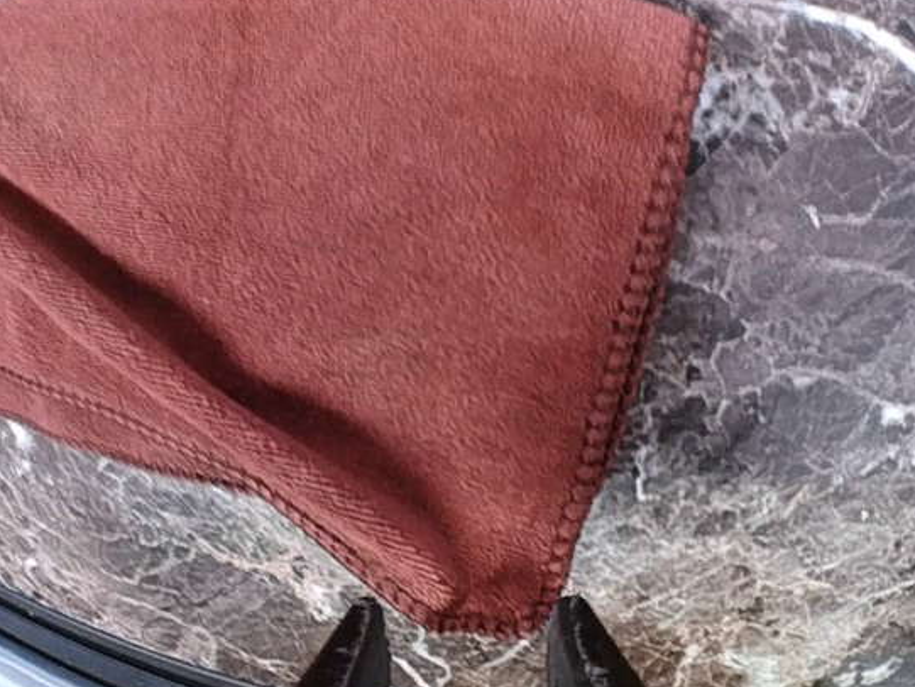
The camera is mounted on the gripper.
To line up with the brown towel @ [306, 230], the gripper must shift left.
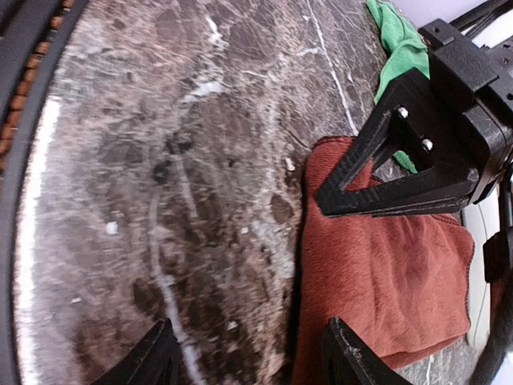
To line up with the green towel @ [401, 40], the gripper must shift right.
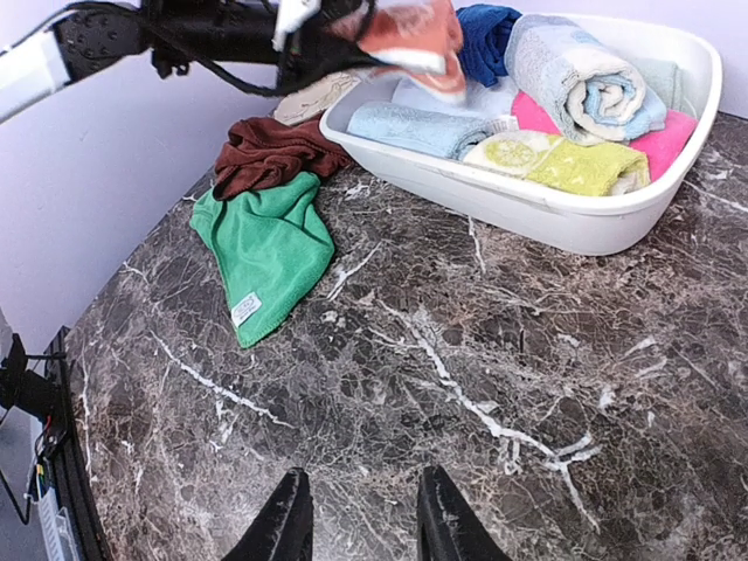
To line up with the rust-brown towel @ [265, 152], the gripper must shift left.
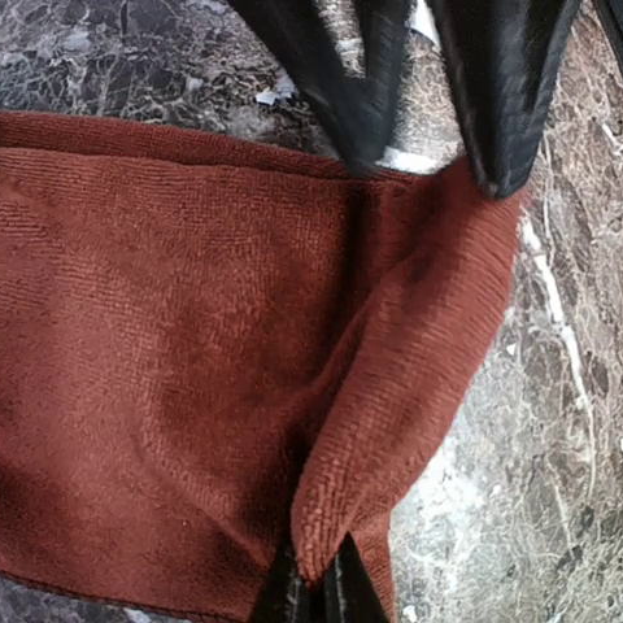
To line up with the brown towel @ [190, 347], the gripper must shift left.
